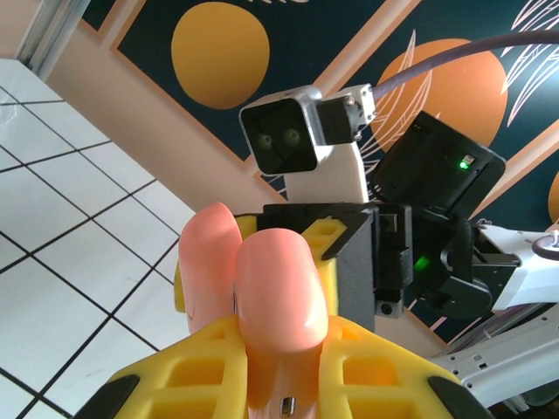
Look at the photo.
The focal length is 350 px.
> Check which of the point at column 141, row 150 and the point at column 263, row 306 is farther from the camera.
the point at column 141, row 150
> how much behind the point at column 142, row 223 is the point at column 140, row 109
approx. 15.1 centimetres
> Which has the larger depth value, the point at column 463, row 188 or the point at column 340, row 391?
the point at column 463, row 188
